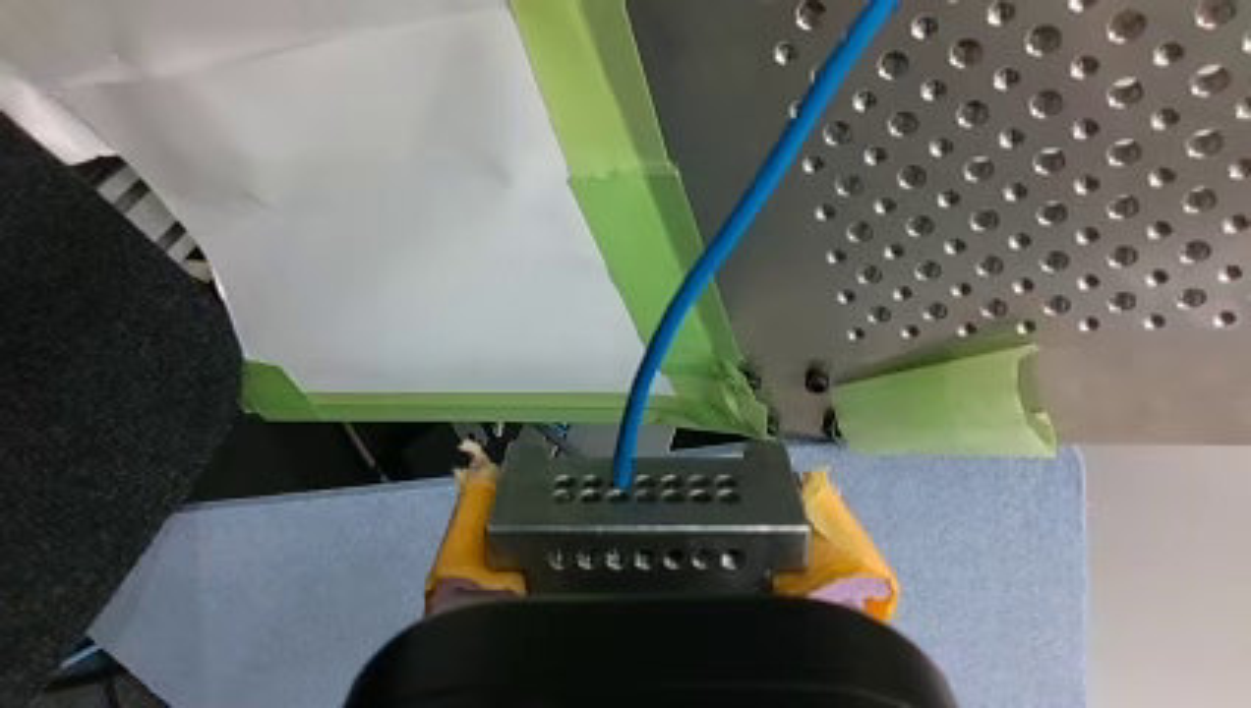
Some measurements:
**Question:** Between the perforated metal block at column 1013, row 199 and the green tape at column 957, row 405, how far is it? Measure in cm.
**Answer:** 9.1 centimeters

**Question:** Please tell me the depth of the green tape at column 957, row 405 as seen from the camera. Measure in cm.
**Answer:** 34.6 centimeters

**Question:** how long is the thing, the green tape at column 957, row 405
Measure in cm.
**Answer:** 7.7 centimeters

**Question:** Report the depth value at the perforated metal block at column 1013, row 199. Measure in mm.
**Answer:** 285 millimeters

